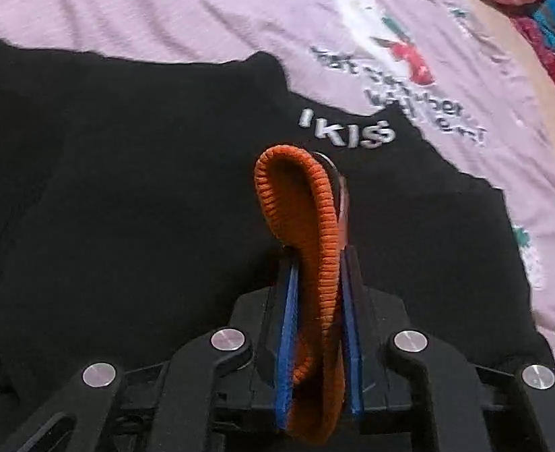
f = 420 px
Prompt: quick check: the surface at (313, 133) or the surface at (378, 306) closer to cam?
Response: surface at (378, 306)

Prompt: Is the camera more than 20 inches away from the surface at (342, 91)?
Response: no

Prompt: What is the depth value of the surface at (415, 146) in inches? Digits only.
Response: 13.1

